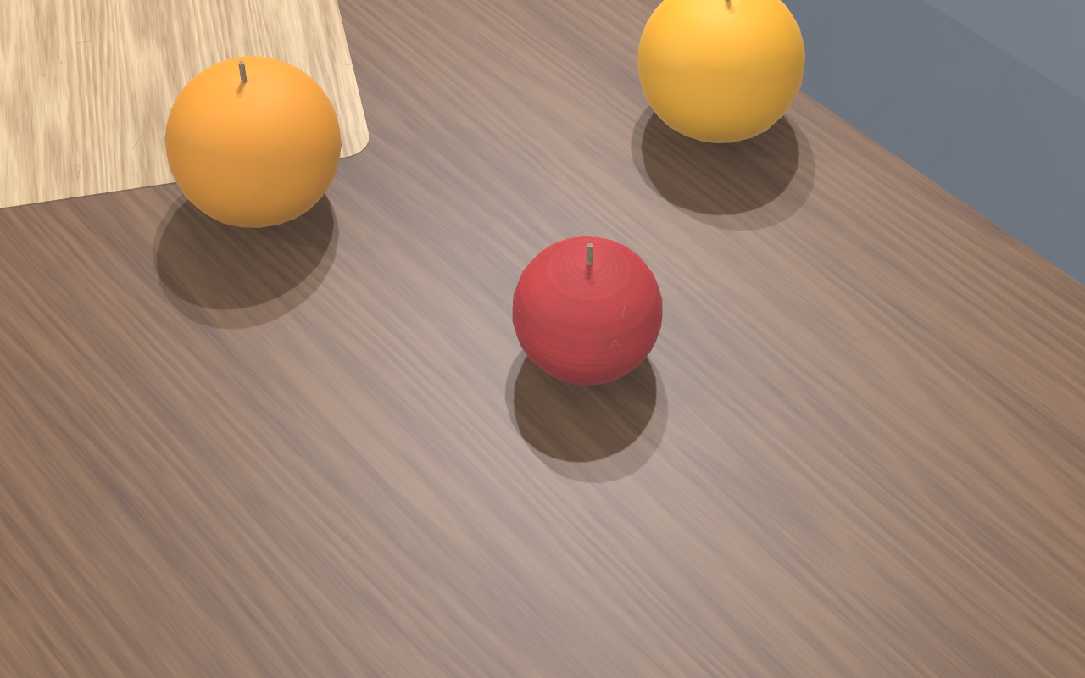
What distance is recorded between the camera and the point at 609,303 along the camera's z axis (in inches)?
27.15

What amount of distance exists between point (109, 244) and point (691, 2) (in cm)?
28.2

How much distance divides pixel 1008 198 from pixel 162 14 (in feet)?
2.098

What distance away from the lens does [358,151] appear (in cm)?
82.1

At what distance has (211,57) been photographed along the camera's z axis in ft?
2.836

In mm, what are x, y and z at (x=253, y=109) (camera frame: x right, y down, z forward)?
(-122, -97, 738)

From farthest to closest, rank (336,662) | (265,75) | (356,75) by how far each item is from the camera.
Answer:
1. (356,75)
2. (265,75)
3. (336,662)

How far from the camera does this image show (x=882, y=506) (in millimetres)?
690

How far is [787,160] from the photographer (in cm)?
82.0

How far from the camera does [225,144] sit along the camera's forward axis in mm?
736

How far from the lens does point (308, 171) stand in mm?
750

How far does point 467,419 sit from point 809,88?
2.354ft

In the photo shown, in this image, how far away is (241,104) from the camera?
2.423ft

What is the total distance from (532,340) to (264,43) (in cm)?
26.2

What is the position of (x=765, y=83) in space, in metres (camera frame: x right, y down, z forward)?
(0.100, -0.114, 0.780)

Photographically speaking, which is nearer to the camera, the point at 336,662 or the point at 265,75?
the point at 336,662

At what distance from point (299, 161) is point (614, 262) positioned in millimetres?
147

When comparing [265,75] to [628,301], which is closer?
[628,301]

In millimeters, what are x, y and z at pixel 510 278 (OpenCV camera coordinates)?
(-14, -27, 769)

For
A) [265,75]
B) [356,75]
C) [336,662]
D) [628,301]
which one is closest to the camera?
[336,662]

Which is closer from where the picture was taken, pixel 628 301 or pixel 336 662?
pixel 336 662

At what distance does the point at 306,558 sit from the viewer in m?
0.672

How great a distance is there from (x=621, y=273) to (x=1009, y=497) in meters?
0.178
